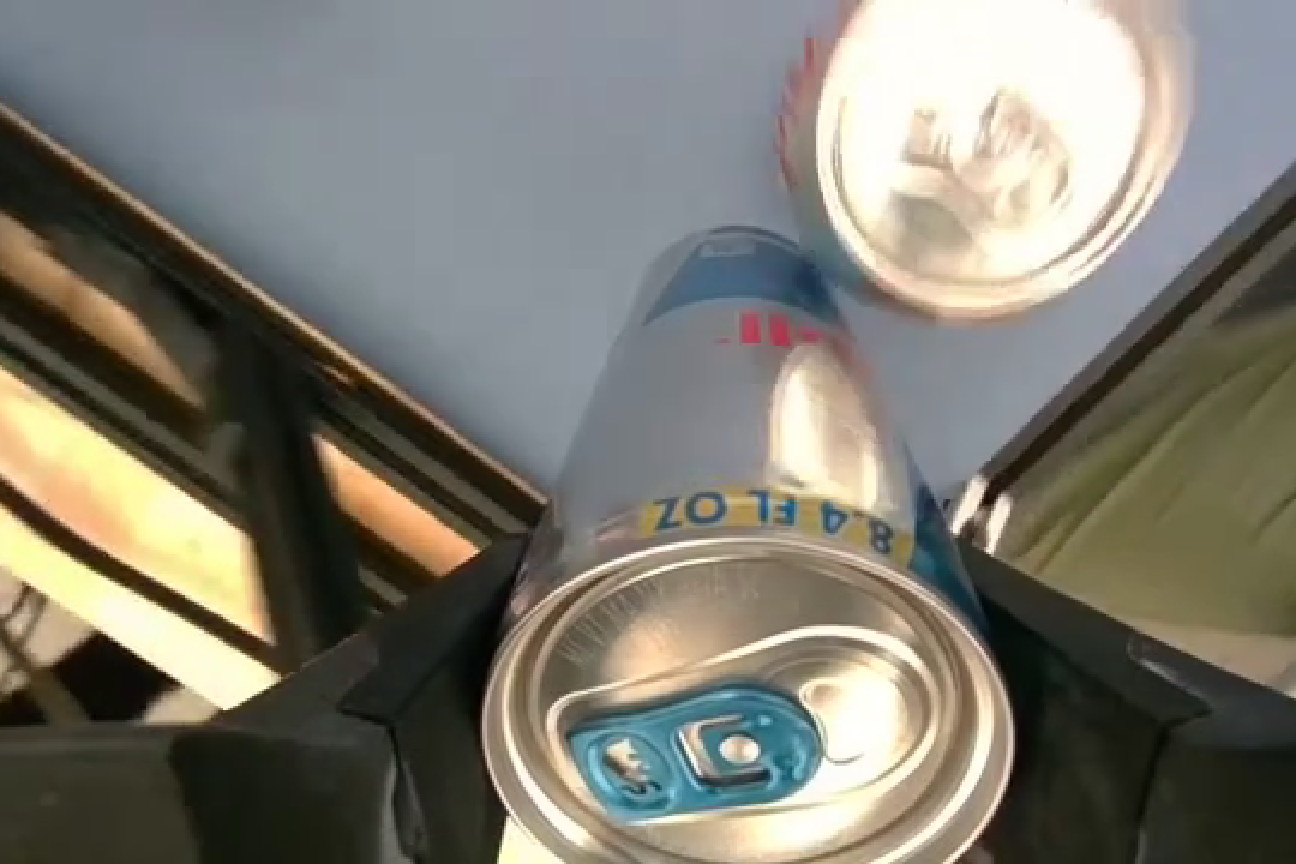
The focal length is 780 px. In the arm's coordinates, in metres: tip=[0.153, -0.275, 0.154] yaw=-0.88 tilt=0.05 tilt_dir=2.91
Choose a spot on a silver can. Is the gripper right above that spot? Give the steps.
Silver can: pixel (754, 483)
Going straight down, the gripper lands at: (724, 575)
Offset right in the image ≈ 0.002 m
Offset up in the image ≈ 0.024 m
Image right, in the arm's axes = (cos(yaw), sin(yaw)) = (cos(-0.88), sin(-0.88)) = (0.637, -0.771)
Image up, in the arm's axes = (-sin(yaw), cos(yaw)) = (0.771, 0.637)
Move = offset right * image right + offset up * image up = 0.002 * (0.637, -0.771) + 0.024 * (0.771, 0.637) = (0.020, 0.014) m
New position = tip + move = (0.153, -0.275) + (0.020, 0.014) = (0.173, -0.261) m
Distance to move = sqrt(0.020^2 + 0.014^2) = 0.024 m
Lined up (within 0.02 m)? 0.024 >= 0.02, so no
